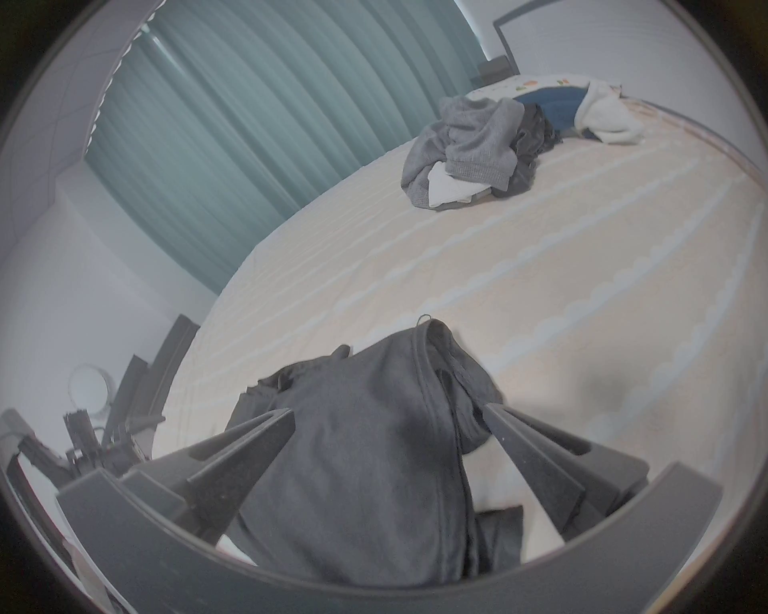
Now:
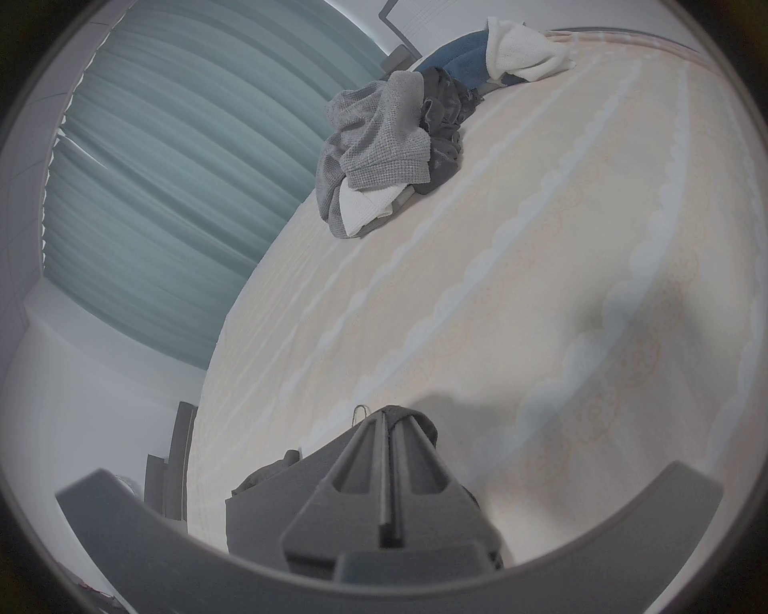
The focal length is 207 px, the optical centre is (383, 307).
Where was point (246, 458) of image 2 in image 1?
[273, 358]
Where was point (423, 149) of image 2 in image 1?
[510, 166]
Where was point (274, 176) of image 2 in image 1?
[344, 133]
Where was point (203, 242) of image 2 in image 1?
[256, 171]
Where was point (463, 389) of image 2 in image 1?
[503, 313]
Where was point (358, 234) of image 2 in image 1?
[436, 208]
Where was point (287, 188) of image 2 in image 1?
[353, 148]
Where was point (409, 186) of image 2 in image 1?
[490, 188]
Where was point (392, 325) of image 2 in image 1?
[459, 272]
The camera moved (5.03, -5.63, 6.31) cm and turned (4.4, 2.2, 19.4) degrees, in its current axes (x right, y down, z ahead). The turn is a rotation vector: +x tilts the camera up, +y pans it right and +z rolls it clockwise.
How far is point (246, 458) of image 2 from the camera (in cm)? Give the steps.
In image 1: (273, 358)
Lens distortion: too large to triangulate
Estimated depth ~ 21.6 cm
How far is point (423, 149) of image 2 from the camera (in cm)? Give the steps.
In image 1: (510, 166)
Lens distortion: too large to triangulate
Estimated depth ~ 16.2 cm
